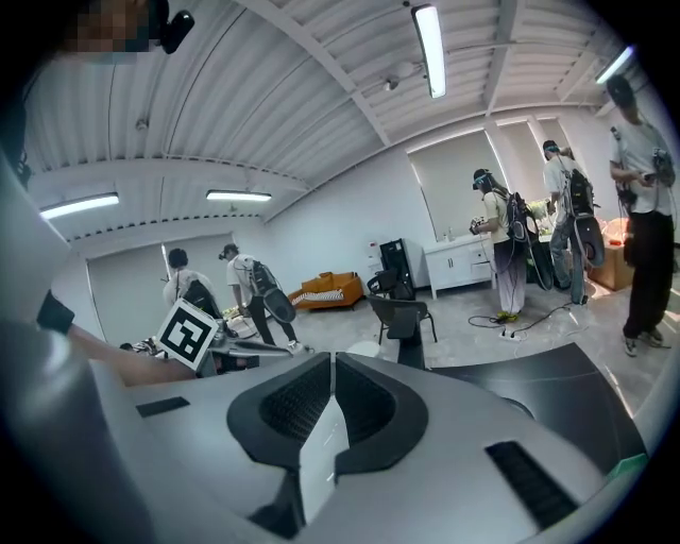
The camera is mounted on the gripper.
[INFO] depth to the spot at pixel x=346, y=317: 265.6 centimetres
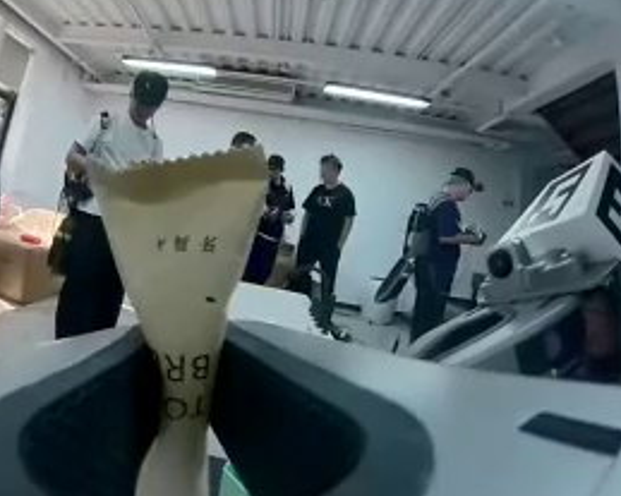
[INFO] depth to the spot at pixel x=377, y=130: 493.1 centimetres
